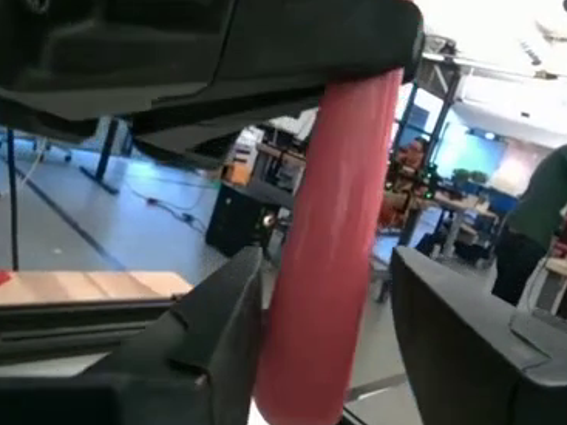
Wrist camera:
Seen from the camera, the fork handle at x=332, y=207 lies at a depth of 9.6 centimeters.
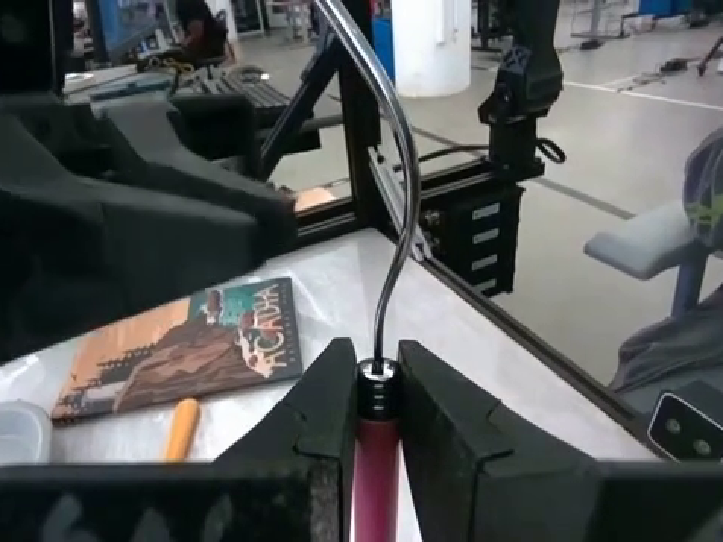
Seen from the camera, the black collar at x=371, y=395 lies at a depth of 9.6 centimeters.
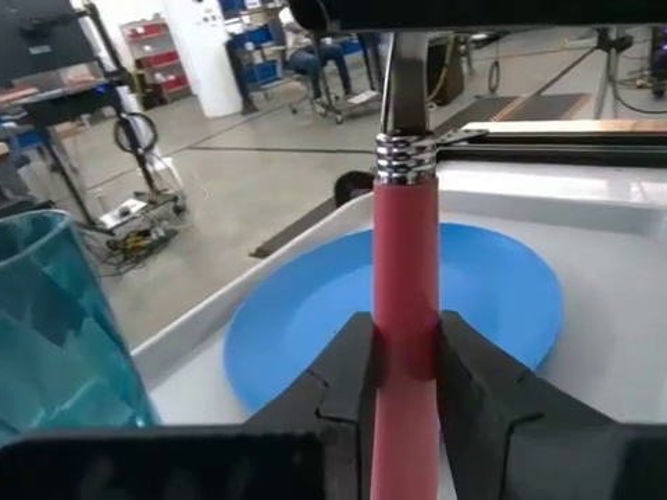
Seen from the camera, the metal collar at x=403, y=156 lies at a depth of 9.1 centimeters.
